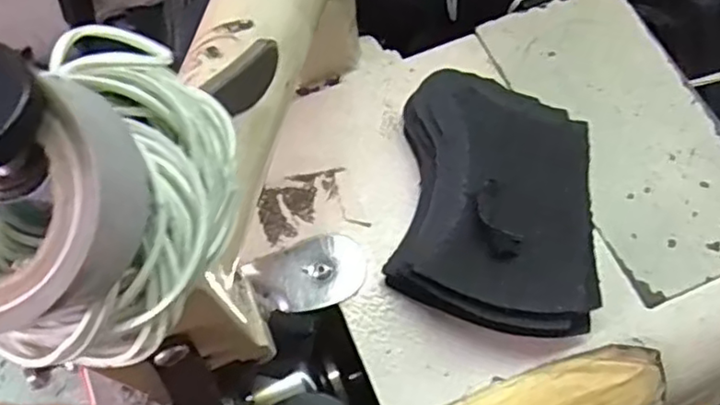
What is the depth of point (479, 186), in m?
0.296
